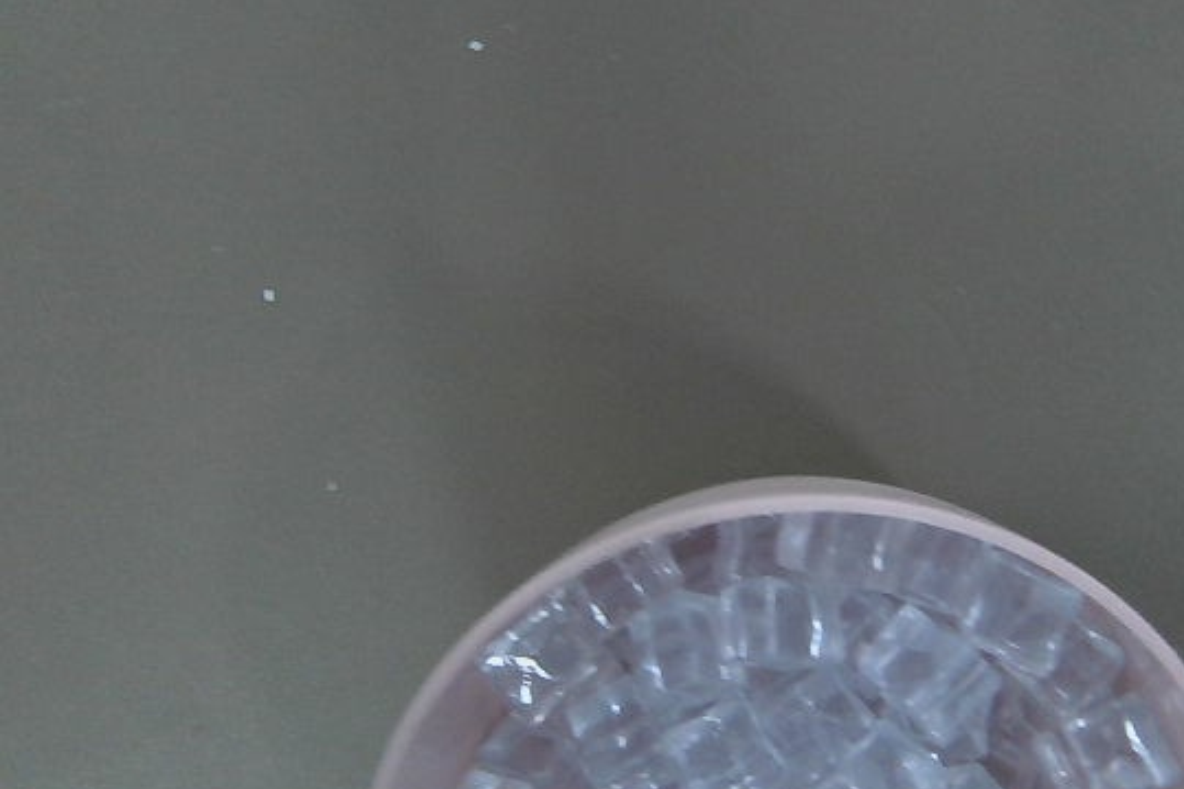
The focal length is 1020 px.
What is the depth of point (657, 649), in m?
0.247
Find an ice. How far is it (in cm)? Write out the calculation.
Position in the image: (1022, 612)
Endpoints: (976, 593), (1062, 637)
Size in pixels = √((1062 - 976)² + (637 - 593)²) = 97 px
Real size ≈ 2.4 cm
Depth = focal length × real size / size in pixels = 1020 × 2.4 / 97 = 25.2 cm
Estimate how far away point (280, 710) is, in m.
0.327
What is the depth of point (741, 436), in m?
0.306
